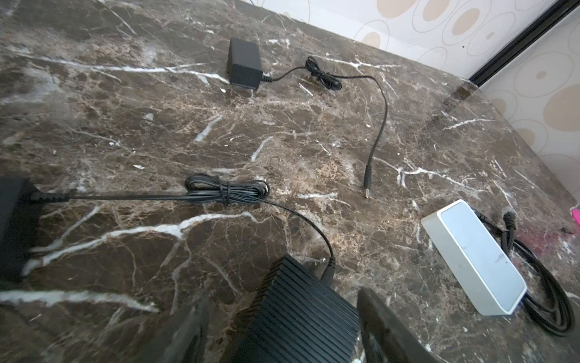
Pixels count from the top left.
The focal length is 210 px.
<question>The spot at pixel x=266, y=276 vs the spot at pixel x=326, y=43: is the first one nearer the camera?</question>
<answer>yes</answer>
<question>Need depth of the spot at pixel x=238, y=124 from the camera. [metres] Leave out the unit.</question>
<answer>0.22</answer>
<question>So how far away from us is the spot at pixel x=414, y=248 in this picture? [metres] Leave out the unit.</question>
<answer>0.23</answer>
<question>Give the depth of the spot at pixel x=356, y=229 relative to the camera. [metres] Leave out the unit.</question>
<answer>0.22</answer>
<question>How far from the spot at pixel x=266, y=276 is the spot at pixel x=395, y=45? [metres] Leave out the unit.</question>
<answer>0.62</answer>
<question>Is the spot at pixel x=395, y=45 more distant from the camera than 0.4 meters?</question>
<answer>yes</answer>
<question>Is the spot at pixel x=499, y=137 at less than 0.21 meters from the camera?</question>
<answer>no</answer>
